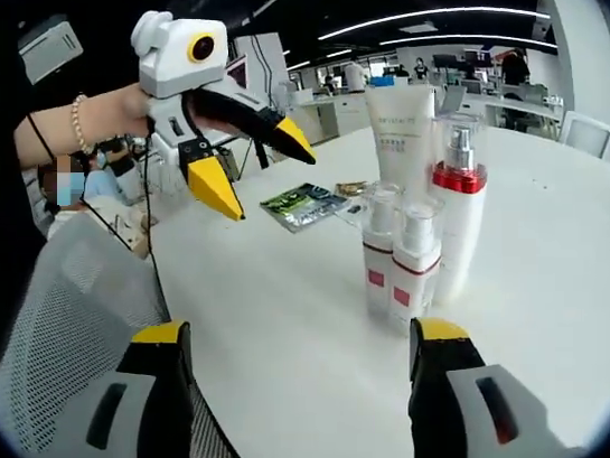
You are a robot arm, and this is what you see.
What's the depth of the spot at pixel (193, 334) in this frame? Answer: Depth: 22.9cm.
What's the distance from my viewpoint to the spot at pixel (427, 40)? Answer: About 368.6cm.
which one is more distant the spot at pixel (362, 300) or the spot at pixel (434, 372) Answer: The spot at pixel (362, 300) sits farther back.
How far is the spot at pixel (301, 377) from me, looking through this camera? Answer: Somewhere near 17.1cm.
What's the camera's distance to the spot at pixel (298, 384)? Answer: Around 16.6cm.
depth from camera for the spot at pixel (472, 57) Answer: It's 285.6cm away.
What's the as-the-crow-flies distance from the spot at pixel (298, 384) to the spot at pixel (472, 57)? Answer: Roughly 557.6cm.
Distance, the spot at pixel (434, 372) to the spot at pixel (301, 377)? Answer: I get 14.0cm.
